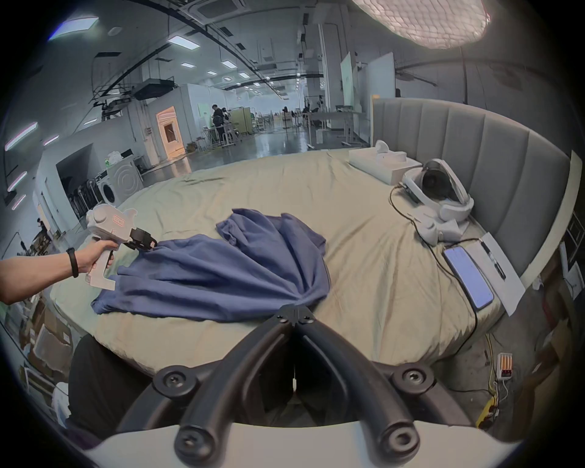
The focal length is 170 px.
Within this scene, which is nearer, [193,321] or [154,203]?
[193,321]

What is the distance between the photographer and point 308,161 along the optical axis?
845 mm

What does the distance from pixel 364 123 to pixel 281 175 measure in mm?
3583

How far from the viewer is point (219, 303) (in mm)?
246

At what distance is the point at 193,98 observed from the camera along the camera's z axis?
15.056 feet

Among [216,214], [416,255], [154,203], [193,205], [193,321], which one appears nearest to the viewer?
[193,321]

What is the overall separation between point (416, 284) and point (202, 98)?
26.179 ft

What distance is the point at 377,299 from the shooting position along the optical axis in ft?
0.82

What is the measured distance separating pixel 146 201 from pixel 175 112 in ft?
23.33

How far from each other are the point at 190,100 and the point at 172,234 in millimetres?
7355

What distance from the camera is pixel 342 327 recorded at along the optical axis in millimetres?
224

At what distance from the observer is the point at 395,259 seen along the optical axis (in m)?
0.31

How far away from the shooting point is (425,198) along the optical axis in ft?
1.30

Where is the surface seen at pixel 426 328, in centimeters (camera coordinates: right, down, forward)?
(20.7, 14.5, 19.0)

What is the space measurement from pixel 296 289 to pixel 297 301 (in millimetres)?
20

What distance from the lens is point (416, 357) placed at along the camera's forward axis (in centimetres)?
16.0

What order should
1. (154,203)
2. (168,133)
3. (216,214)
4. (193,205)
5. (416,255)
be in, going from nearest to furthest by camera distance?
1. (416,255)
2. (216,214)
3. (193,205)
4. (154,203)
5. (168,133)

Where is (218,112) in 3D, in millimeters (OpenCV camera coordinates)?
(-2679, -4403, 4934)

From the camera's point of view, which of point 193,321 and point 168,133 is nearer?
point 193,321

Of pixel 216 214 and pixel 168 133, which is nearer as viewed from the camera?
pixel 216 214

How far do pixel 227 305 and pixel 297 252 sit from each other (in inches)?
5.85

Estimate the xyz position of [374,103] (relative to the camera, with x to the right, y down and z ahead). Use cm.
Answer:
(50.6, -81.1, 79.5)

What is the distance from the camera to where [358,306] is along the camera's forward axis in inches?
9.67
